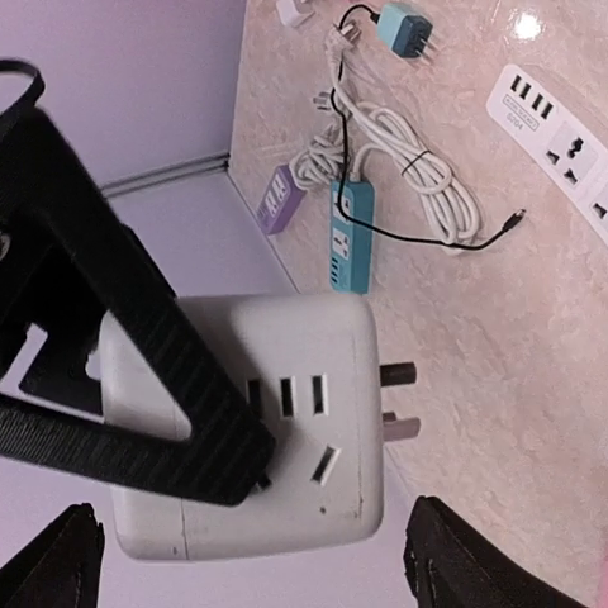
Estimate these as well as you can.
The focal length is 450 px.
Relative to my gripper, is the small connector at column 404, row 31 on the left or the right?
right

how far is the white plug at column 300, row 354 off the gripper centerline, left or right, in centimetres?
right: 0.9 centimeters

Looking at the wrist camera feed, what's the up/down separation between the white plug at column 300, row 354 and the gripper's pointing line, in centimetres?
up: 4.0 centimeters

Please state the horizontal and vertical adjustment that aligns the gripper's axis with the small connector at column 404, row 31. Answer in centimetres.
right: 14.0 centimeters; up: 16.0 centimeters

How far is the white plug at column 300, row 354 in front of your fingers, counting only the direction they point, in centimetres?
1.1 centimeters

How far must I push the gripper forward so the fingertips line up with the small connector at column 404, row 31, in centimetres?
33.8 centimeters

